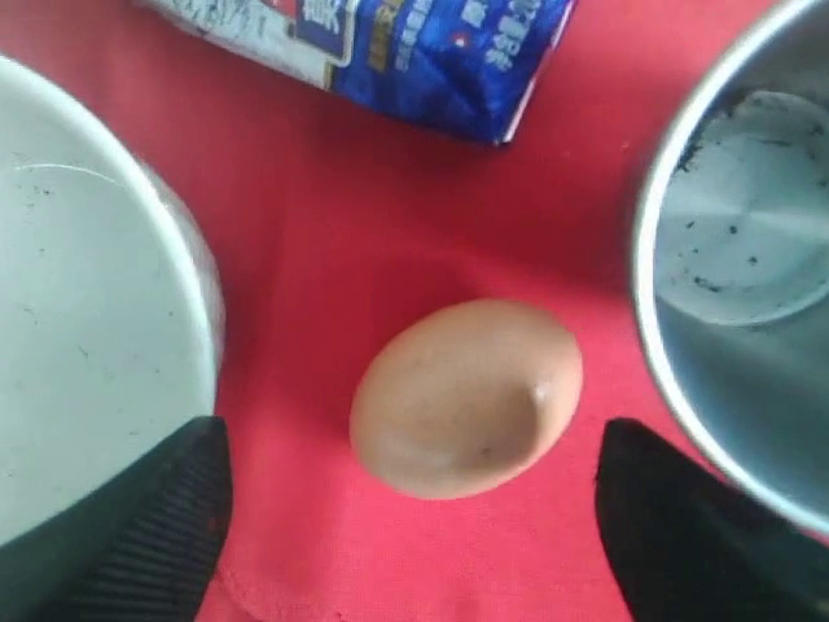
Operator: how far away is the egg from the gripper's fingertips in x, y and z? use mm and camera axes x right, y down, z forward, measuring from the fingertips.
Robot: [10, -10, 18]
